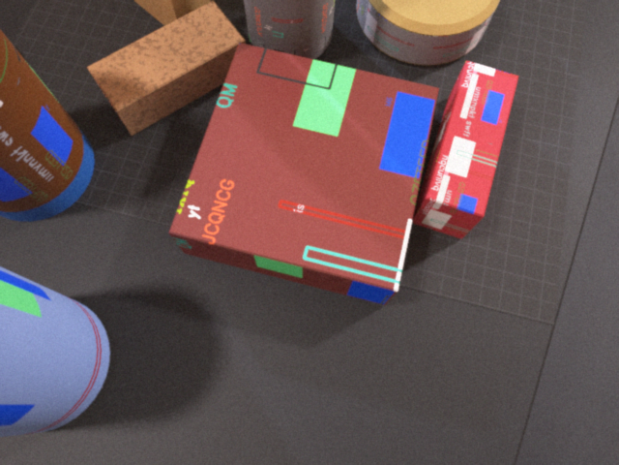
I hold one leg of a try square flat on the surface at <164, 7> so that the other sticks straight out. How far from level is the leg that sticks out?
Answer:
0°.
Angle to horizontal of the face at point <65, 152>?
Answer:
90°.
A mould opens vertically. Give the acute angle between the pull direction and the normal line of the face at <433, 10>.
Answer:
0°.
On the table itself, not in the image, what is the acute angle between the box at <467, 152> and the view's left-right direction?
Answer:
71°.
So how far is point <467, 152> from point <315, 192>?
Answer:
3.2 in.
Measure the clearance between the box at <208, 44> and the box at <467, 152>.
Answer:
4.8 in.
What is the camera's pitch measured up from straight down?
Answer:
19°.
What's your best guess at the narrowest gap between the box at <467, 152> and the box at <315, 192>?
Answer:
0.2 in.
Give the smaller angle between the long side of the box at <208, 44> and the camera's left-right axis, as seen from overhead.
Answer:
35°.
